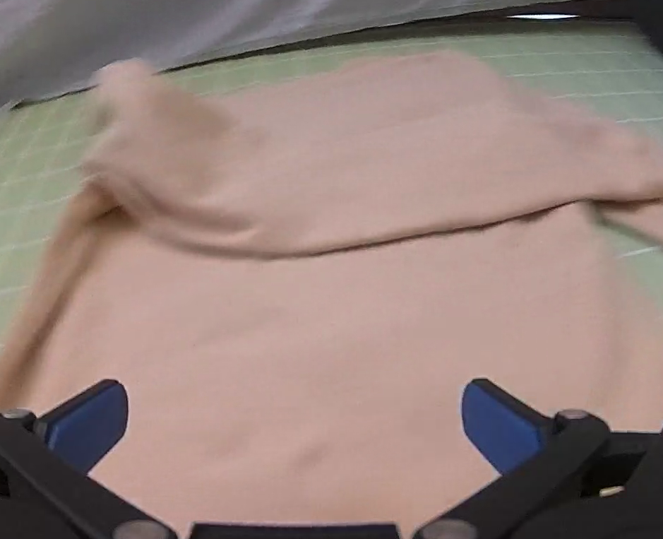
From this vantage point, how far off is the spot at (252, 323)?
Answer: The distance between the camera and the spot at (252, 323) comes out to 25.3 cm.
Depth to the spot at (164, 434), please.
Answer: The distance between the camera and the spot at (164, 434) comes out to 21.0 cm.
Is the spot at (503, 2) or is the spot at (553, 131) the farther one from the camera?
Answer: Comparing the spot at (553, 131) and the spot at (503, 2), the more distant object is the spot at (503, 2).
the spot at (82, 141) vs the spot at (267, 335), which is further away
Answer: Of the pair the spot at (82, 141) and the spot at (267, 335), the one farther out is the spot at (82, 141).
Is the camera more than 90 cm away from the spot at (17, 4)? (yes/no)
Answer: No.
